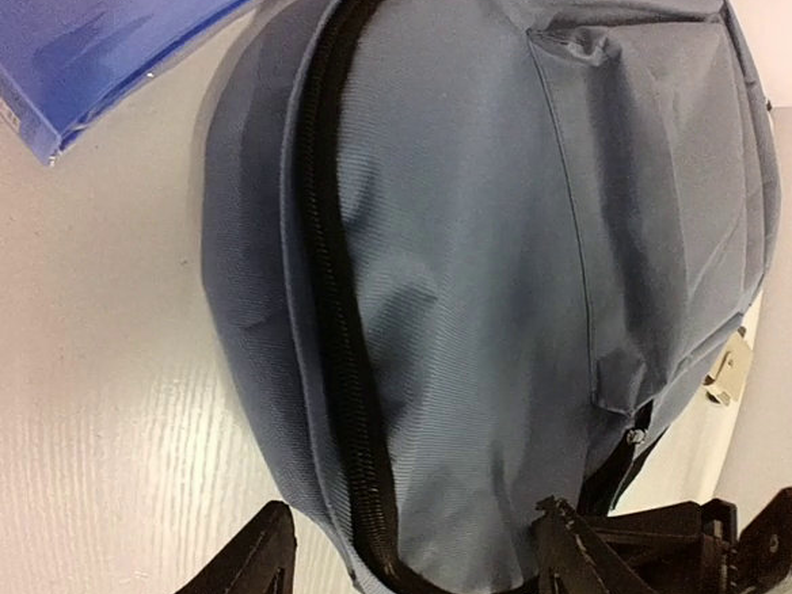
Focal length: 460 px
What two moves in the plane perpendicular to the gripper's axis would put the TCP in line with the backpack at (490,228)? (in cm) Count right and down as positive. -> (2.8, -2.7)
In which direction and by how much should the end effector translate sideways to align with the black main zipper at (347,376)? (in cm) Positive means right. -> -2.0
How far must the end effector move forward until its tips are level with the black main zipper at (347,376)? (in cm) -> 3.4
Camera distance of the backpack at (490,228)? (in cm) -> 19.2
